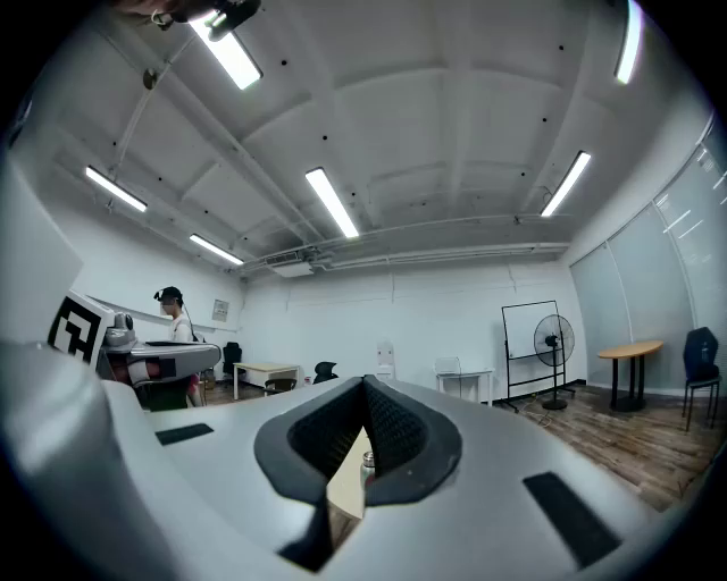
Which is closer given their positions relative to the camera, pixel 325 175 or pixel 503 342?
pixel 325 175

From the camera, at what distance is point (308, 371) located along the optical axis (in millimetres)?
3298

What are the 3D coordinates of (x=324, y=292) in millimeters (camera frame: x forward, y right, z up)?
(3763, -919, 2)

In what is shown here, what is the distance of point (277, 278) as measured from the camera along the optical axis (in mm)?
4283

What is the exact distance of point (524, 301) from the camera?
2608 mm

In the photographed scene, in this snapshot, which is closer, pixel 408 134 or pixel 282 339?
pixel 408 134

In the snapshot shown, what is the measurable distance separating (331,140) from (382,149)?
0.702 meters

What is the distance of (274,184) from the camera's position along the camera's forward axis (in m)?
2.107

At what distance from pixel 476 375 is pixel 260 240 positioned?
477.0 centimetres

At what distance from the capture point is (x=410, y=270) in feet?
11.123

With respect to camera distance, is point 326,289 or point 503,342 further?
point 326,289

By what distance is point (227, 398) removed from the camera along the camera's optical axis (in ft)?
7.996

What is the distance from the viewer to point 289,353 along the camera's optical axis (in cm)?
354.7

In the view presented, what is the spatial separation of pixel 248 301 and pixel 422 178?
516.3cm

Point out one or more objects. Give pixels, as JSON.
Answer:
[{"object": "bottle", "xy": [367, 461]}]

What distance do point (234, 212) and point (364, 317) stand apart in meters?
3.177

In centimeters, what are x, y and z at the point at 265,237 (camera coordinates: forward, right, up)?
(332.9, -217.3, 118.5)

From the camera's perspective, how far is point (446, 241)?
3.316 meters
